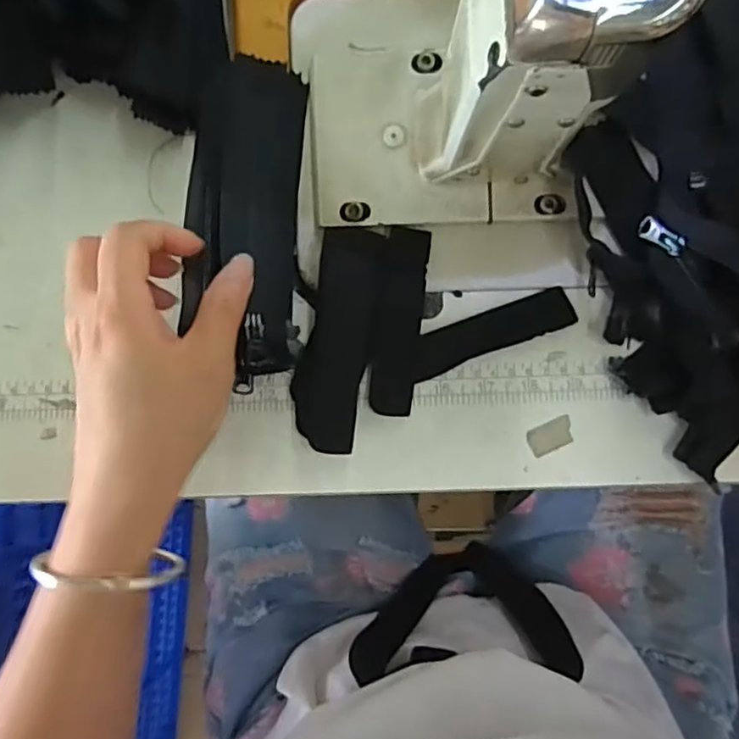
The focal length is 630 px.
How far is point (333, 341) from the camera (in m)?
0.35
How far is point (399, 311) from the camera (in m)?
0.36
